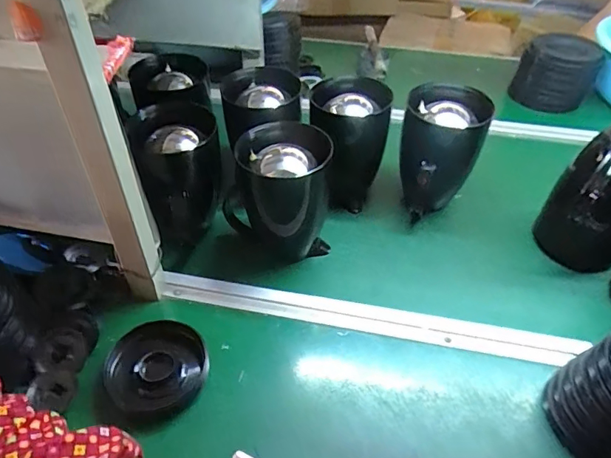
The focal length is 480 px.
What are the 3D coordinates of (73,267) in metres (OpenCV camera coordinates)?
(-0.340, 0.057, 0.690)

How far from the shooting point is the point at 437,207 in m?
0.822

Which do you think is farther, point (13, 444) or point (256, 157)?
point (256, 157)

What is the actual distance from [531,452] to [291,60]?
92.9 centimetres

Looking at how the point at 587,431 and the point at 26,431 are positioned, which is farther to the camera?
the point at 587,431

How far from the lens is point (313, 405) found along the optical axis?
1.875 ft

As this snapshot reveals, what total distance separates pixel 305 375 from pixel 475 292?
1.027ft

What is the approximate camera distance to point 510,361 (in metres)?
0.622

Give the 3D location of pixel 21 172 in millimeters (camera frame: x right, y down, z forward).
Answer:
(-366, -73, 605)

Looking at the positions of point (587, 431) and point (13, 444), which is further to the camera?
point (587, 431)

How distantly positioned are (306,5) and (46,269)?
1.386m

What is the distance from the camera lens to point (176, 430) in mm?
542

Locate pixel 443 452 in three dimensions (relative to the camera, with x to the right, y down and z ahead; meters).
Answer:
(0.155, 0.251, 0.537)

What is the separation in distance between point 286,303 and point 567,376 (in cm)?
36.0

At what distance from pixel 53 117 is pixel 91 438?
338 millimetres

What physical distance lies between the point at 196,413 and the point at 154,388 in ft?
0.199

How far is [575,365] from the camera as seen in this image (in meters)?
0.564

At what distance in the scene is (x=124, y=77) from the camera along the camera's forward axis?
104.5 cm

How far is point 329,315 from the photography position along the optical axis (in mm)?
662

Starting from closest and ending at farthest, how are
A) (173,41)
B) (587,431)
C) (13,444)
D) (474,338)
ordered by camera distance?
(13,444)
(587,431)
(474,338)
(173,41)

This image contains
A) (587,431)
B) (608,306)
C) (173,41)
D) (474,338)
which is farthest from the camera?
(173,41)

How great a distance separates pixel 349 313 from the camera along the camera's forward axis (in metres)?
0.661

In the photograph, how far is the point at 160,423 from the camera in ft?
1.788
